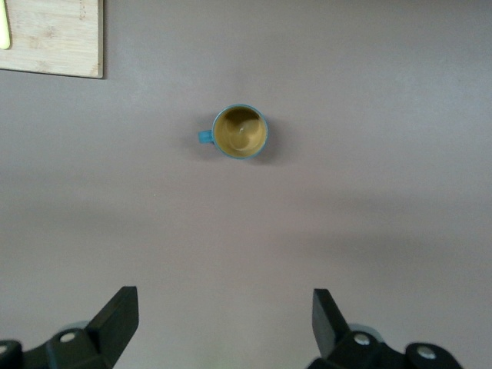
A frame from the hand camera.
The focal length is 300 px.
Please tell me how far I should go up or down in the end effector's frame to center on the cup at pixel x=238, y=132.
The gripper's vertical error to the cup at pixel x=238, y=132, expressed in its own frame, is 0.11 m up.

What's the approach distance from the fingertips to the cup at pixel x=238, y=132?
The remaining forward travel before the fingers are even with the cup at pixel x=238, y=132 is 0.38 m.

